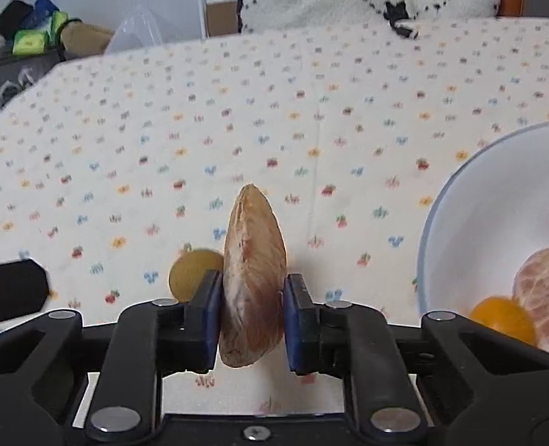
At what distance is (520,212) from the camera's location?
0.625 ft

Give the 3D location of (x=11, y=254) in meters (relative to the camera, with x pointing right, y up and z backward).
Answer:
(-0.152, -0.022, -0.248)

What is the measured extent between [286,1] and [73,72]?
1.398 feet

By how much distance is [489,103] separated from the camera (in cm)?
29.3

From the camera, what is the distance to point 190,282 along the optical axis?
0.624ft

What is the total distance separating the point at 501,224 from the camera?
187 millimetres

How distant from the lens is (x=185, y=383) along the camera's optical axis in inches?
6.96

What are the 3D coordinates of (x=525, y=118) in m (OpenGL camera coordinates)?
(0.161, 0.063, -0.271)

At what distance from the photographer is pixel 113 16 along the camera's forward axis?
163.7cm

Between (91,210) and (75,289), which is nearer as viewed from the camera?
(75,289)

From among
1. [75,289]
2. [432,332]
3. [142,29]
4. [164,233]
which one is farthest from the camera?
[142,29]

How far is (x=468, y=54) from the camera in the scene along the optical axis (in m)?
0.355

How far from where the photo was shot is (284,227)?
9.29 inches

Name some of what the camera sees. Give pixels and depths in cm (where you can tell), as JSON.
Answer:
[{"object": "peeled pomelo wedge", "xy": [253, 273], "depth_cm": 12.6}, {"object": "white bowl", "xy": [487, 187], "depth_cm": 18.8}, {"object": "small yellow-green fruit", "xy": [194, 273]}]

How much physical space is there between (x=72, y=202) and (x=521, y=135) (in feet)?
0.834

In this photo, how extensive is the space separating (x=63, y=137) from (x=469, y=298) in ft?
1.038

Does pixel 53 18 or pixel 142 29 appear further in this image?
pixel 53 18

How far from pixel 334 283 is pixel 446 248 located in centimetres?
5.6
